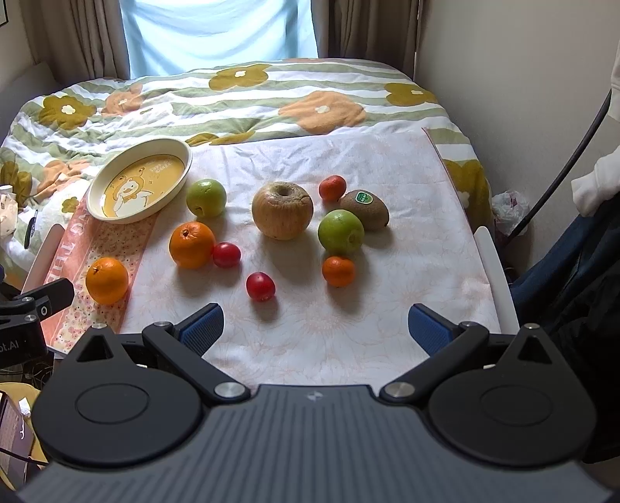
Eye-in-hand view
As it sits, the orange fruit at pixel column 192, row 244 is 0.042 m tall.
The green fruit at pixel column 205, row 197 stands 0.049 m high.
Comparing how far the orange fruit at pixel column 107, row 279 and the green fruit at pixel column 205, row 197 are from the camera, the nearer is the orange fruit.
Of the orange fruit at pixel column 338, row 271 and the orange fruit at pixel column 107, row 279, the orange fruit at pixel column 107, row 279 is taller.
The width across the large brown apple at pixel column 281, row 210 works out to 0.071 m.
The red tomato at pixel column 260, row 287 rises 0.021 m from the table.
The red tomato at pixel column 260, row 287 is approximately 0.032 m in width.
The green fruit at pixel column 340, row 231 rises 0.044 m from the table.
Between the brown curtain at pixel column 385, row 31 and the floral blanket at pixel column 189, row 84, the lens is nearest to the floral blanket.
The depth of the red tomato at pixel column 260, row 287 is 0.298 m.
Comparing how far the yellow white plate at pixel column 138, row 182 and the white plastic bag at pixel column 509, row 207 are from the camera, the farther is the white plastic bag.
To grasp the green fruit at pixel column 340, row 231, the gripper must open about 0.053 m.
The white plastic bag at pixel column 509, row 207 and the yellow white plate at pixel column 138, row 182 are 0.986 m apart.
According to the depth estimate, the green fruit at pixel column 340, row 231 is 0.319 m from the camera.
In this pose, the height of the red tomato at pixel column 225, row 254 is 0.023 m.
